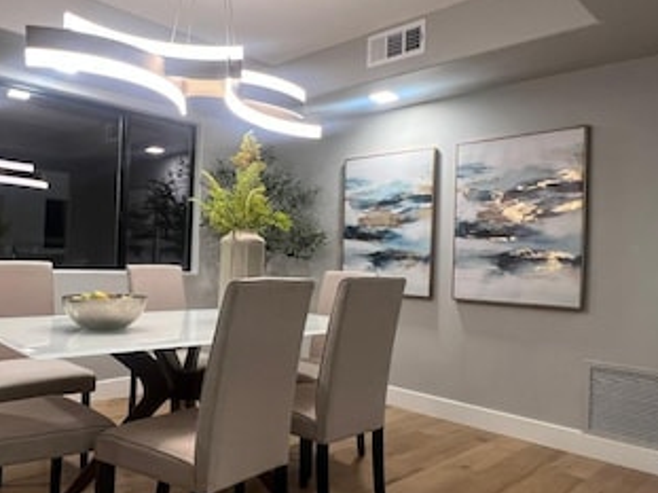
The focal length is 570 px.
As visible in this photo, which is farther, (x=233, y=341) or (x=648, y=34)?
(x=648, y=34)

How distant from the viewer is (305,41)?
3.90 metres

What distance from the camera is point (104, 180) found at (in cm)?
409

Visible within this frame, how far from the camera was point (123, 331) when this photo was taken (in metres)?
2.06

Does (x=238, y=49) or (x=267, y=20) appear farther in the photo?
(x=267, y=20)

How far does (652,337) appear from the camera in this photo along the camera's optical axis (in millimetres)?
3246

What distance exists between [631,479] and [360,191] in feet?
8.21

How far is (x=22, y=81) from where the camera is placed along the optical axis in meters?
3.51

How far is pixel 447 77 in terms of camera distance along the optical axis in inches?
143

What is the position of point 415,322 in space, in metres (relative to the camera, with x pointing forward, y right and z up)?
(4.17, 0.60, -0.55)

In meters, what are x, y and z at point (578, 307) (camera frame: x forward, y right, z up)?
(3.46, 1.41, -0.36)

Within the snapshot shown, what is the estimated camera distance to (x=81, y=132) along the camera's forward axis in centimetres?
397

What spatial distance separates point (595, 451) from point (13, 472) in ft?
10.2

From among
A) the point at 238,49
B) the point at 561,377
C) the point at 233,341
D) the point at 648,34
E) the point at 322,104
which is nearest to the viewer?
the point at 233,341

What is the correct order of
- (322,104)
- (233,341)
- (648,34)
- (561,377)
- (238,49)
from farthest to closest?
(322,104), (561,377), (648,34), (238,49), (233,341)

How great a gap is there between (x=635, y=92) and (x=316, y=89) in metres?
1.91

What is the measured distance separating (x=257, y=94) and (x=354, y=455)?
2026mm

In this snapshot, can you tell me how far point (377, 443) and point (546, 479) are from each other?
1165 mm

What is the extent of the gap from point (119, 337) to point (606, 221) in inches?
109

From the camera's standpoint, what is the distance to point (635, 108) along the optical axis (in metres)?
3.34

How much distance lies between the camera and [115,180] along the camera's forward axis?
4.15 metres

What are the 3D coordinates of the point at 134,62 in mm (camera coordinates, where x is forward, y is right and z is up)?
(2151, -768, 718)

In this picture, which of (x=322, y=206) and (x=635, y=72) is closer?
(x=635, y=72)
